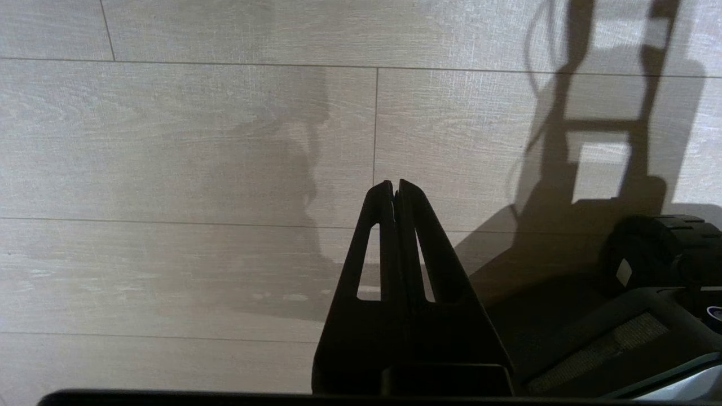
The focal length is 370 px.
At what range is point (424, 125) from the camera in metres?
0.416

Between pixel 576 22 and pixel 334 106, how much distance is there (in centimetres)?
26.1

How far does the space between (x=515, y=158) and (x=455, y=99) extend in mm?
101

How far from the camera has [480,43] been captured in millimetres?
380

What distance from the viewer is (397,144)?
1.397 feet

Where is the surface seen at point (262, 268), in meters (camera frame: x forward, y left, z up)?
(0.500, 0.138, -0.085)

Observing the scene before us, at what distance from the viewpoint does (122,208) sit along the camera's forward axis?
470 mm

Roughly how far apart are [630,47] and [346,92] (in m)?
0.298

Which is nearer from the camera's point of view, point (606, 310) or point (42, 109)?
point (606, 310)

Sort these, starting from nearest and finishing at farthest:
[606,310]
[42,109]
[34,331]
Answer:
[606,310], [42,109], [34,331]

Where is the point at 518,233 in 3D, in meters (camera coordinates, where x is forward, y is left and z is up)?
(0.469, -0.196, -0.035)

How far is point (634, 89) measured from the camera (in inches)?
15.55

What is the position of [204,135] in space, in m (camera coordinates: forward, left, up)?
(0.426, 0.185, 0.082)

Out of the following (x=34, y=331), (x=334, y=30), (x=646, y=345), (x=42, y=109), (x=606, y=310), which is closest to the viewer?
(x=646, y=345)

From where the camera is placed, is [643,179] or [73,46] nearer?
[73,46]

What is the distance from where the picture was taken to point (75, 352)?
0.579 metres

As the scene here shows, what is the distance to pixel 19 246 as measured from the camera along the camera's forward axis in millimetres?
499

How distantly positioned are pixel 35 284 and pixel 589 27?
0.779 metres

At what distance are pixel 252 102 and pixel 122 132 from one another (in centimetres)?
16.3

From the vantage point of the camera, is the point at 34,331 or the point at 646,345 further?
the point at 34,331

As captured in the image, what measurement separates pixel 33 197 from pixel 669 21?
75.7 cm

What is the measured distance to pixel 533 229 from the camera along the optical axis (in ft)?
1.531

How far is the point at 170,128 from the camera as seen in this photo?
1.392ft
